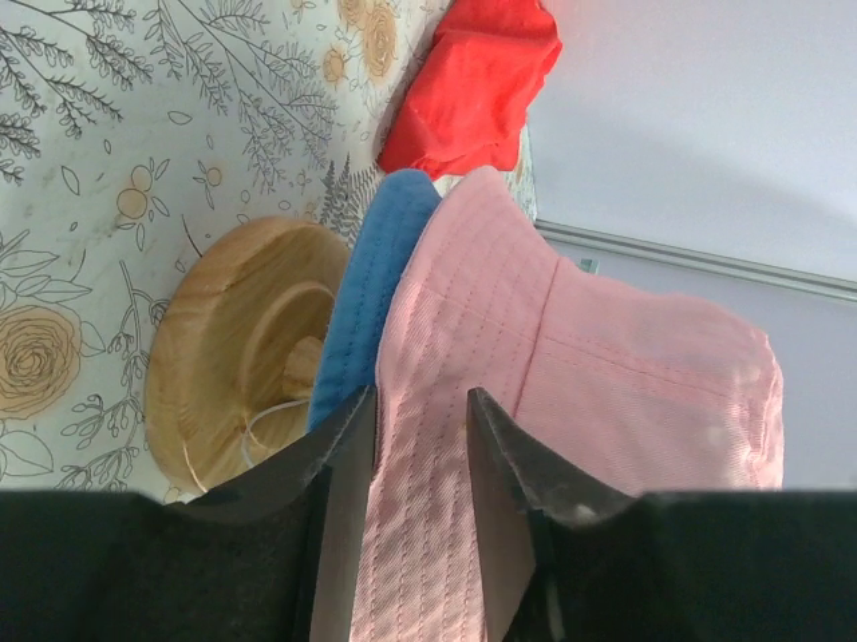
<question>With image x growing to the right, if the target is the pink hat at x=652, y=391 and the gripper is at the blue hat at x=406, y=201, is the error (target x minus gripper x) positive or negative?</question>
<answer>Positive</answer>
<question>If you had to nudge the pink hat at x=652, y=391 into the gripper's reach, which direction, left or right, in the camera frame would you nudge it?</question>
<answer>Left</answer>
